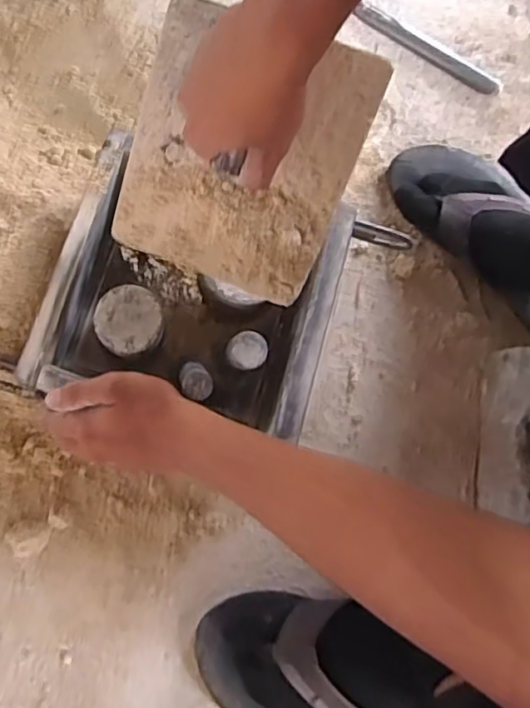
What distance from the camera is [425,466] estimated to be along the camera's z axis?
661mm

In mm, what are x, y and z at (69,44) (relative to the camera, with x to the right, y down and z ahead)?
(-236, -374, 636)

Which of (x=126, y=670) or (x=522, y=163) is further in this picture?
(x=126, y=670)

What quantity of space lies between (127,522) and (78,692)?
0.144 m

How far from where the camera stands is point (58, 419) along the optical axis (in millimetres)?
484

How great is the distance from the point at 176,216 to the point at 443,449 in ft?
1.221

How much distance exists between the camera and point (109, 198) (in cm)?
51.4

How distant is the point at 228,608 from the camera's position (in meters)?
0.614

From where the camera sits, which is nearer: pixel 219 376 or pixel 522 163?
pixel 522 163

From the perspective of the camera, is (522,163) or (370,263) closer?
(522,163)

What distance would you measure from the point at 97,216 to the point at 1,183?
125 millimetres

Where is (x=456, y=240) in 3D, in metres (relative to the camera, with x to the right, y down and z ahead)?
(0.195, -0.126, 0.642)

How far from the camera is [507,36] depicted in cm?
71.7

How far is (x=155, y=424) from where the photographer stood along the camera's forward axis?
1.503ft

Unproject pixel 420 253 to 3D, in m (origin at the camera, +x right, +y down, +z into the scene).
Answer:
(0.167, -0.119, 0.678)

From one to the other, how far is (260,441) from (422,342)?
0.305 metres

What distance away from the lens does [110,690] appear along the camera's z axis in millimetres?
593

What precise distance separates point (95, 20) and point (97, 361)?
412mm

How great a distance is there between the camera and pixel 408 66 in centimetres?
70.0

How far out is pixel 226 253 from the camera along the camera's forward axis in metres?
0.483

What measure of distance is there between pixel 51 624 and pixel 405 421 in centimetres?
39.2
